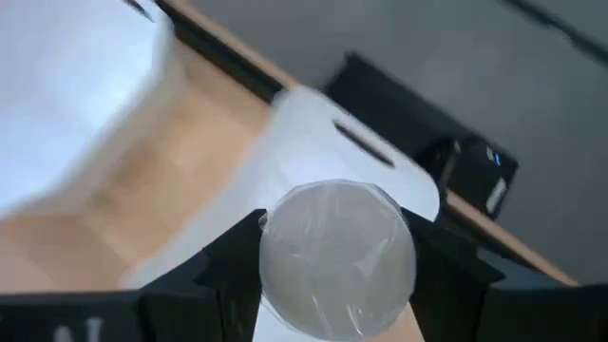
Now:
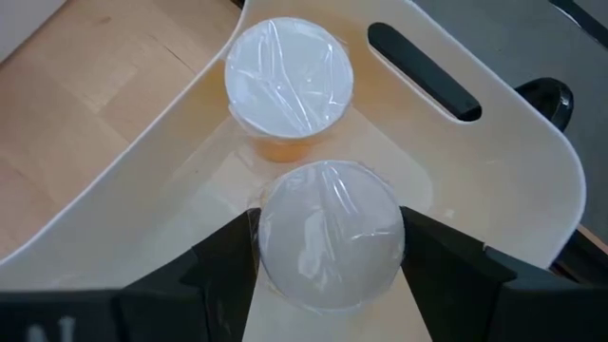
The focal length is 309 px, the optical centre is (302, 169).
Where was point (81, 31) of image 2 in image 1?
[185, 121]
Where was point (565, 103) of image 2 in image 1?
[464, 151]
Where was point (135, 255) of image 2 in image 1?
hidden
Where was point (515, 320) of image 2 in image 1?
on the gripper
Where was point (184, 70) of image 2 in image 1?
[243, 140]
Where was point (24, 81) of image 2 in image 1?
[156, 151]
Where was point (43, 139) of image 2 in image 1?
[167, 184]
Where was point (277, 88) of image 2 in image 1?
[298, 160]
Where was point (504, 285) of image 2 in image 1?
on the gripper
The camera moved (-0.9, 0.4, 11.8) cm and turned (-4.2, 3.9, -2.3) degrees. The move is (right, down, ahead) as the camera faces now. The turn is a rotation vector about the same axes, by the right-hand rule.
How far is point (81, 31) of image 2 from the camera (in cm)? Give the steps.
Match in image 1: (185, 121)
Lens distortion: small
With the camera's turn undone = (185, 121) rotated by (4.2, -3.9, 2.3) degrees = (161, 90)
Disparity in x = 161 − 81 = 80 px
Pixels from centre = 161 − 302 = -141 px
Depth = (focal length × move right − pixels from centre × move ahead) ÷ disparity = (309 × (-0.9) − (-141) × 11.8) ÷ 80 = (-278.1 − (-1663.8)) ÷ 80 = 1385.7 ÷ 80 = 17.3 cm
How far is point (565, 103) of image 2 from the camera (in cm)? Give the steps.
Match in image 1: (464, 151)
Lens distortion: small
With the camera's turn undone = (464, 151) rotated by (4.2, -3.9, 2.3) degrees = (440, 135)
Disparity in x = 440 − 565 = -125 px
Pixels from centre = 440 − 302 = 138 px
Depth = (focal length × move right − pixels from centre × move ahead) ÷ disparity = (309 × (-0.9) − 138 × 11.8) ÷ (-125) = (-278.1 − 1628.4) ÷ (-125) = -1906.5 ÷ (-125) = 15.3 cm
